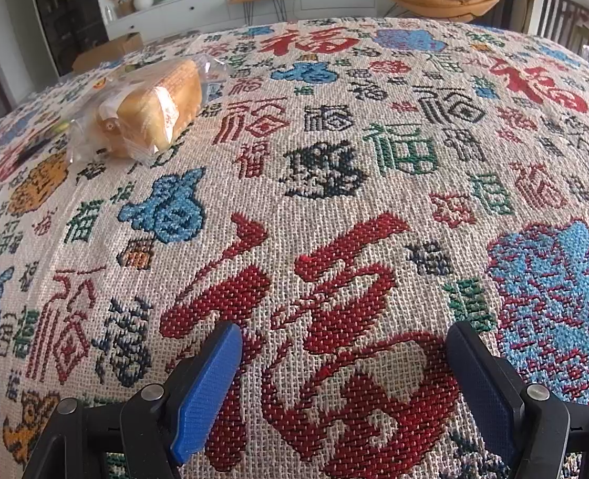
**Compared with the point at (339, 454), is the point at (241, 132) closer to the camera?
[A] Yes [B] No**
[B] No

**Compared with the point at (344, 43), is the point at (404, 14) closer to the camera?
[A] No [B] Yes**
[A] No

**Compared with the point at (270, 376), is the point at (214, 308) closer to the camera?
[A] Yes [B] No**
[B] No

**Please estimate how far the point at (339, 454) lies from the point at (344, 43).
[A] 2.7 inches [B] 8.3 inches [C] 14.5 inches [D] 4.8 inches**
[C] 14.5 inches

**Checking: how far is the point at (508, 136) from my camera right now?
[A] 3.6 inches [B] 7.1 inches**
[B] 7.1 inches

